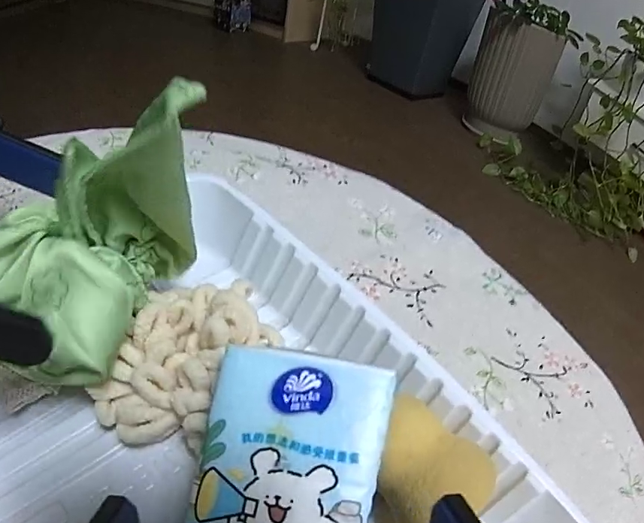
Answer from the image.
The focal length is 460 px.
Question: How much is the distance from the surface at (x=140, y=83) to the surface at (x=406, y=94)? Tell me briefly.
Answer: That's roughly 1.02 meters.

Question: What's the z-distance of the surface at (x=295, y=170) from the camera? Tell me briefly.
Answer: Roughly 0.31 meters.

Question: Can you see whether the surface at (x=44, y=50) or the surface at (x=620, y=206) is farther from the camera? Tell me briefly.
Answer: The farther one is the surface at (x=44, y=50).

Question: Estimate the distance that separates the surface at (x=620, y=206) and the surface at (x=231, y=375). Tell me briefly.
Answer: My estimate is 1.51 meters.

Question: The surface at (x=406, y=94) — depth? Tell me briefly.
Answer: Approximately 1.76 meters.

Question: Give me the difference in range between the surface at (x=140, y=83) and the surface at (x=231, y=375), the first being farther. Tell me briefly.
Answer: Approximately 1.49 meters.

